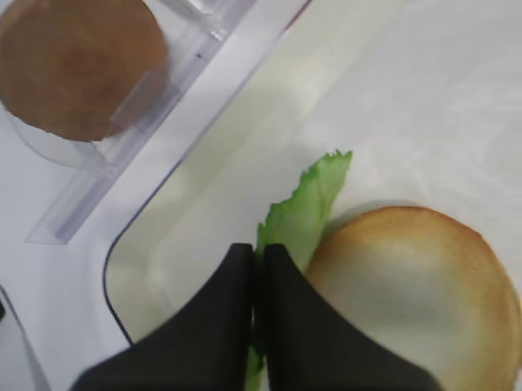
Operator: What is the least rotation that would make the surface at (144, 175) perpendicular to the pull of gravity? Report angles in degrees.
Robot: 0
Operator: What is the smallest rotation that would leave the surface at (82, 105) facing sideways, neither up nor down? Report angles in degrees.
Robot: 7
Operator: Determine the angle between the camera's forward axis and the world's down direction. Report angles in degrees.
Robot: 28
